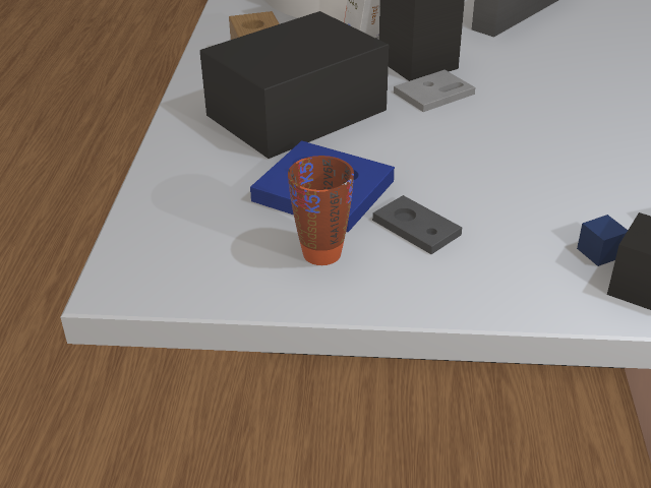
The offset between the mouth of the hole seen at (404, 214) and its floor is 5 mm.
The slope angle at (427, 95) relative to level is 0 degrees.
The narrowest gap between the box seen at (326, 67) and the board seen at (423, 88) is 28 mm.
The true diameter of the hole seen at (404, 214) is 18 mm.
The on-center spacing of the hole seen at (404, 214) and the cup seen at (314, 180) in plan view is 77 mm.
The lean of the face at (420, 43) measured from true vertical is 0 degrees.
